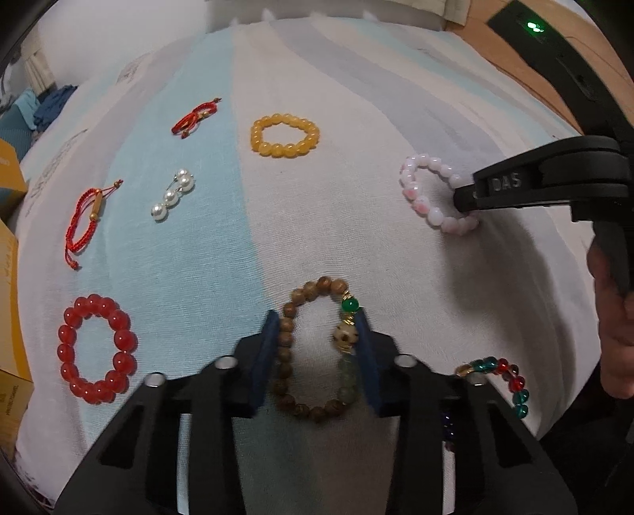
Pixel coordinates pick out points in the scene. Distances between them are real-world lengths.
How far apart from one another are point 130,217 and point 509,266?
0.924 ft

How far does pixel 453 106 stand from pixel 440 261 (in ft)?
0.950

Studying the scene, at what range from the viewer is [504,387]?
0.096 m

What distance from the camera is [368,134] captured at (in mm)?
193

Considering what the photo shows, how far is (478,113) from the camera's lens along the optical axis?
0.876 ft

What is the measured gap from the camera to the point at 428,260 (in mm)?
135

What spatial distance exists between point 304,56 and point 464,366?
0.552 m

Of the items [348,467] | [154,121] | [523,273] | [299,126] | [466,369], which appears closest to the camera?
[348,467]

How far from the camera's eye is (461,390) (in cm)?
6.2

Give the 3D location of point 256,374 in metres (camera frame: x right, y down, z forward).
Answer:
(-0.020, 0.039, 0.074)

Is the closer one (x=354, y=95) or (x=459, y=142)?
(x=459, y=142)

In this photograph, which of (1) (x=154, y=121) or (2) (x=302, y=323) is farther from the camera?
(1) (x=154, y=121)

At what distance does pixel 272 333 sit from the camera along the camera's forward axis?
9.8cm

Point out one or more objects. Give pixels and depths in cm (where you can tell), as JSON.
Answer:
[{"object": "striped cloth", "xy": [357, 99], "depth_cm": 23.6}, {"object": "wood bracelet", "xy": [317, 349]}]

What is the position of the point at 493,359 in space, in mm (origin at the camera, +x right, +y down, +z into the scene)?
(101, 57, 102)

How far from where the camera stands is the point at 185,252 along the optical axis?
0.429 feet

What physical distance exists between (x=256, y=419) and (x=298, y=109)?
258 mm

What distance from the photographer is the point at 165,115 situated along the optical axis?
0.763ft
